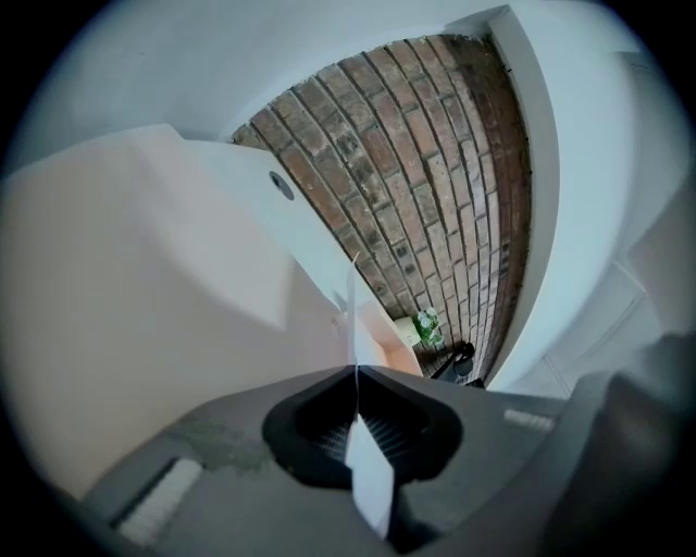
Measure how far the spot at (215, 208) and the spot at (412, 219) are from each other. Measure in centimetres.
43.3
Could you work out the distance between the spot at (269, 151) and the spot at (442, 285), in centimetres?
66.9
Which one is more in the foreground, the spot at (215, 208) or the spot at (269, 151)?
spot at (215, 208)
depth check: the spot at (257, 317) vs the spot at (473, 274), which is farther
spot at (473, 274)
Now find how far the spot at (473, 274) is from the spot at (409, 304). Measure in centimetres.
28.6
